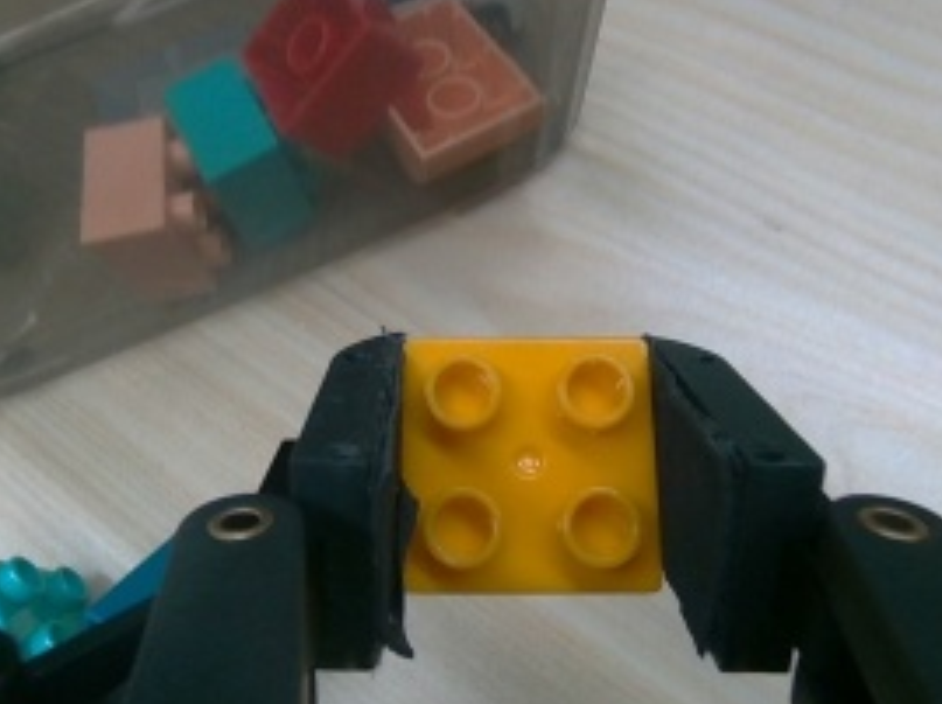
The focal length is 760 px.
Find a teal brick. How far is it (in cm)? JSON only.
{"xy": [250, 169], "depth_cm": 15.0}
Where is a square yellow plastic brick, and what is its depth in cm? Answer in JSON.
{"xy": [527, 422], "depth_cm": 9.4}
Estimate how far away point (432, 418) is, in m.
0.094
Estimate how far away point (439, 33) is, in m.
0.139
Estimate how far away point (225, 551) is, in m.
0.064
